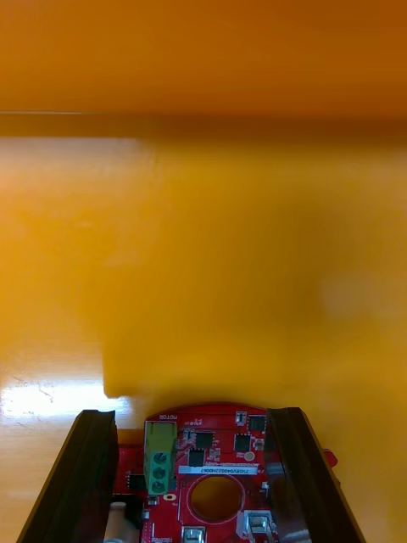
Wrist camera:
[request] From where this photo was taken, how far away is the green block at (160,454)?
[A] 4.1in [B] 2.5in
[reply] [A]
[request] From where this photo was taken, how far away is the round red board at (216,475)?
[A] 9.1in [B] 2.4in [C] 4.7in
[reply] [C]
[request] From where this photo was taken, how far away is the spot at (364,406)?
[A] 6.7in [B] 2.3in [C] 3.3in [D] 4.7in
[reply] [D]
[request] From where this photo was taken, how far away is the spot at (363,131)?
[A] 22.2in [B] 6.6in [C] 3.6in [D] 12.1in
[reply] [C]
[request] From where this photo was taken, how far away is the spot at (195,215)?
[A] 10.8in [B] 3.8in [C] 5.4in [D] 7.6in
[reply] [B]
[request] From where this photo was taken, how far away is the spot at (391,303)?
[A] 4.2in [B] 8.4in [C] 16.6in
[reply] [A]
